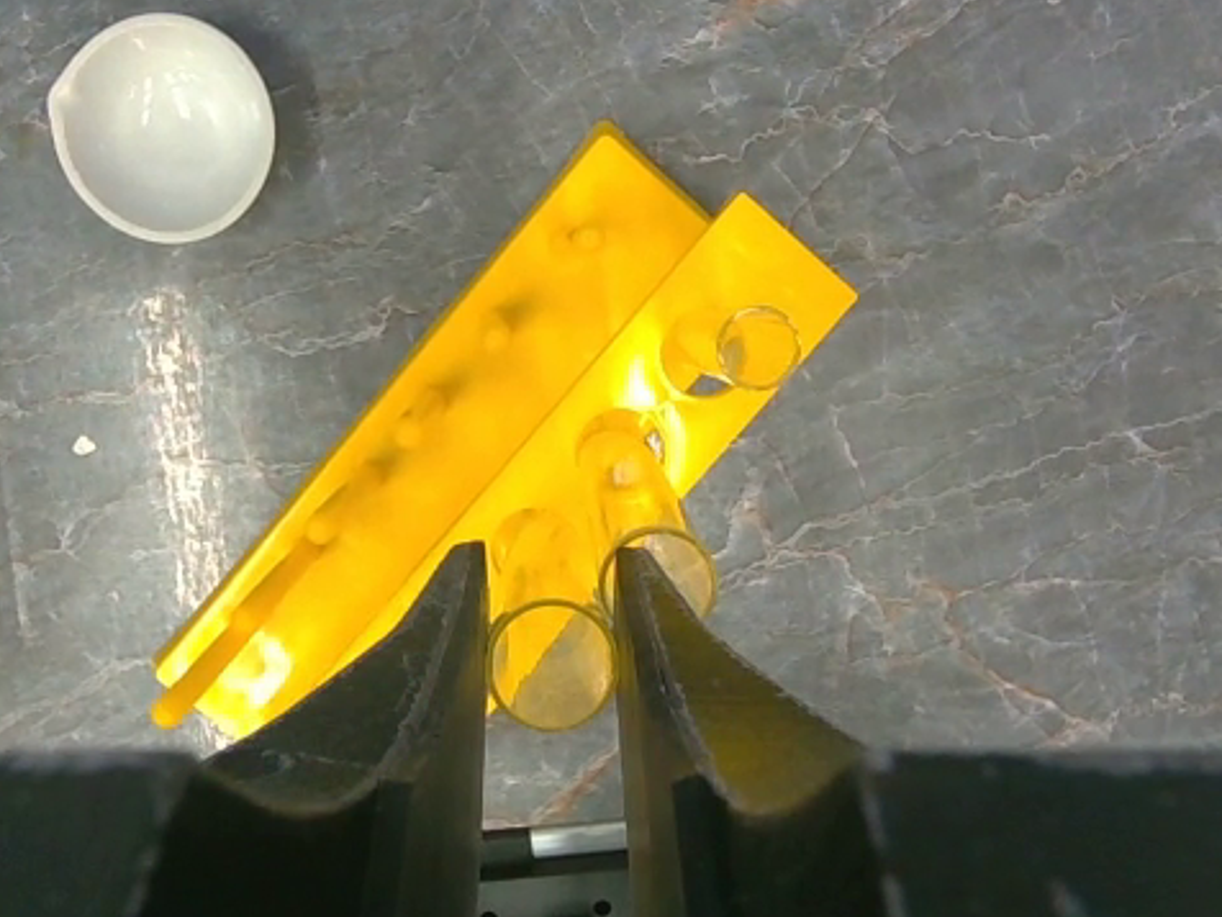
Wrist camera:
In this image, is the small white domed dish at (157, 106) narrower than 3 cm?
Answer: No.
